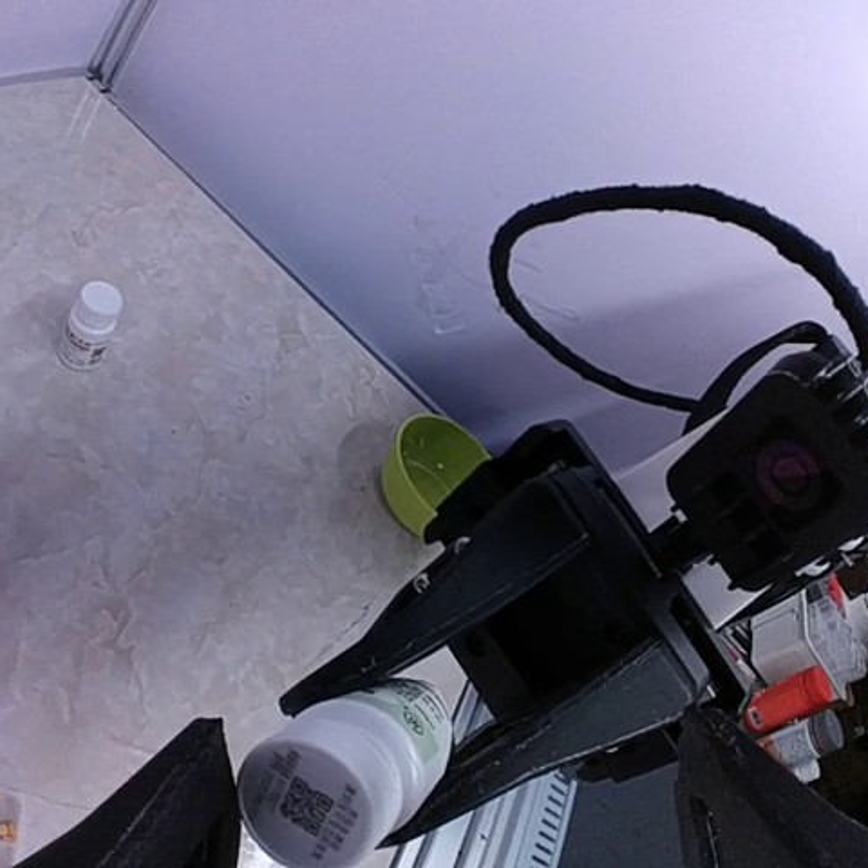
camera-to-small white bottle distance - 0.087 meters
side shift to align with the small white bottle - 0.017 meters left
